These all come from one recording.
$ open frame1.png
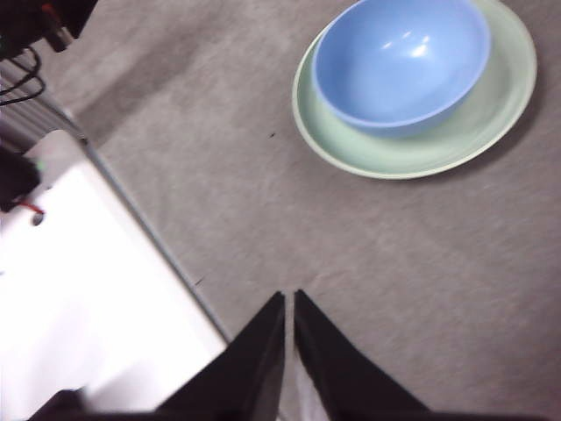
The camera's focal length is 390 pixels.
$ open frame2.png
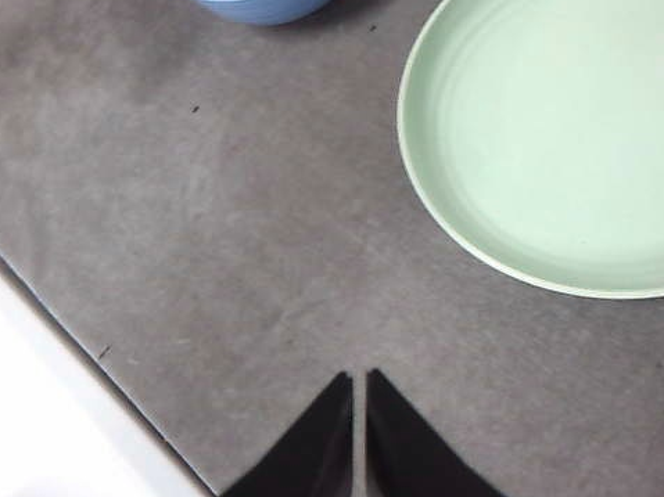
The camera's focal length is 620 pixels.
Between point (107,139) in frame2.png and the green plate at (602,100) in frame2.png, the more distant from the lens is point (107,139) in frame2.png.
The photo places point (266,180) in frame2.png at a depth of 36 cm.
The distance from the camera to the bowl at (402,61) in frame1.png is 37 cm.
